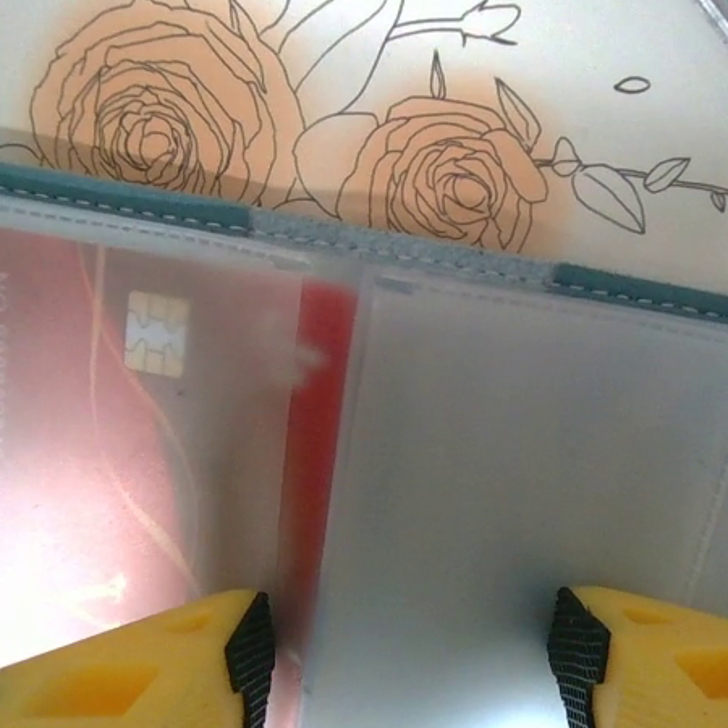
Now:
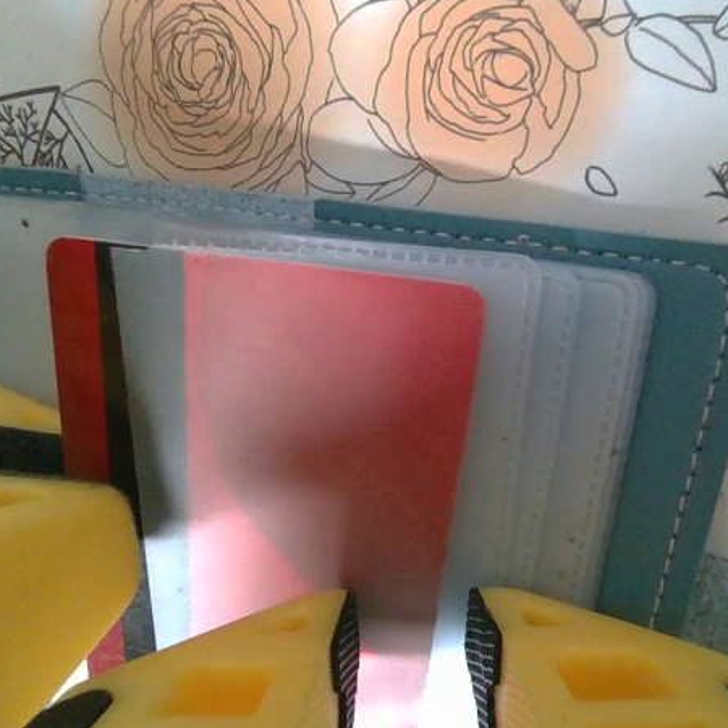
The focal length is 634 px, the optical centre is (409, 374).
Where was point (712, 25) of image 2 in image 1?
[643, 179]
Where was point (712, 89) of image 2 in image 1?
[642, 232]
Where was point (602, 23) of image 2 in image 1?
[553, 164]
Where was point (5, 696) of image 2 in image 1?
out of view
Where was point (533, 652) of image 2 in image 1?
on the gripper
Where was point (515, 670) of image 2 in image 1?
on the gripper
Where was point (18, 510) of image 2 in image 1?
moved
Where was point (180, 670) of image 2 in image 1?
on the gripper
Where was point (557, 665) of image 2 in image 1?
on the gripper
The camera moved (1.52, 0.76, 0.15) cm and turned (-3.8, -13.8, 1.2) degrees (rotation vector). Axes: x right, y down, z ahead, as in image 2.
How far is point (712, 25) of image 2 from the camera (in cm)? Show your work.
Match in image 1: (643, 179)
Lens distortion: small
Corrected for the turn = (643, 179) rotated by (3.8, 13.8, -1.2) degrees = (841, 95)
Shift in x = 841 - 712 = 129 px
Pixels from centre = 841 - 409 = 432 px
Depth = (focal length * move right - pixels from centre * move ahead) / shift = (634 * 1.52 - 432 * 0.15) / 129 = (963.68 - 64.8) / 129 = 898.88 / 129 = 7.0 cm
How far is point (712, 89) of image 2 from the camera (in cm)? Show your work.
Match in image 1: (642, 232)
Lens distortion: small
Corrected for the turn = (642, 232) rotated by (3.8, 13.8, -1.2) degrees = (839, 157)
Shift in x = 839 - 712 = 127 px
Pixels from centre = 839 - 409 = 430 px
Depth = (focal length * move right - pixels from centre * move ahead) / shift = (634 * 1.52 - 430 * 0.15) / 127 = (963.68 - 64.5) / 127 = 899.18 / 127 = 7.1 cm
